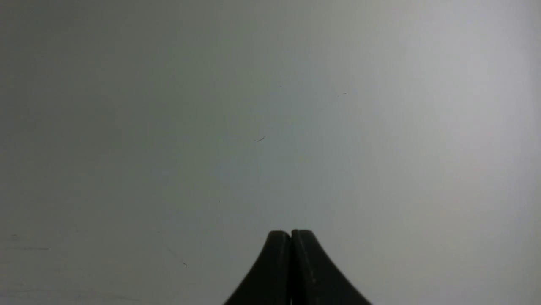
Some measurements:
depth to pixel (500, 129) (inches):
14.6
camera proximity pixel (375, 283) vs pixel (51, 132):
pixel (51, 132)
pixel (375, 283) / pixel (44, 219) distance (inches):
10.0
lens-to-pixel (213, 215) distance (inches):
11.2
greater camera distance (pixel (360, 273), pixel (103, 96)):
pixel (360, 273)
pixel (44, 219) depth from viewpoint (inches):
9.9
